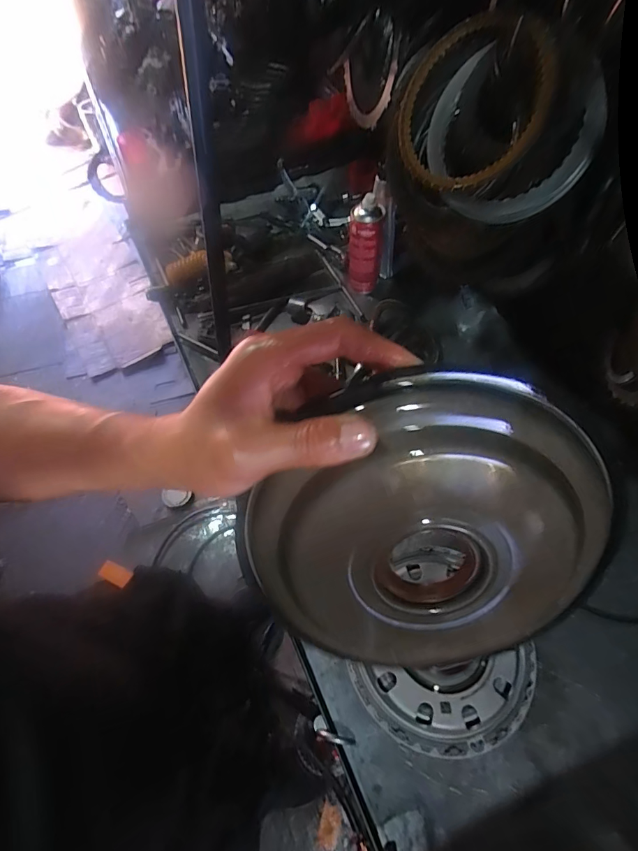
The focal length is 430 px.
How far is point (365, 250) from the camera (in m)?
0.79
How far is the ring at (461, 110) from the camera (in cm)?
47.3
